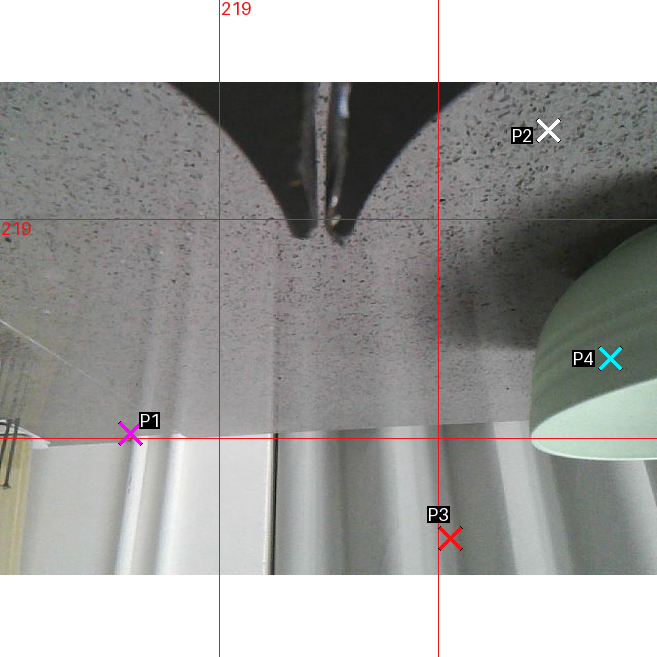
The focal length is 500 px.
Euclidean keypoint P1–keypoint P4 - 0.57 meters.
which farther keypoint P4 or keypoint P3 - Keypoint P3.
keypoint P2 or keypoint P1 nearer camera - Keypoint P2.
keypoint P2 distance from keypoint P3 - 0.51 meters.
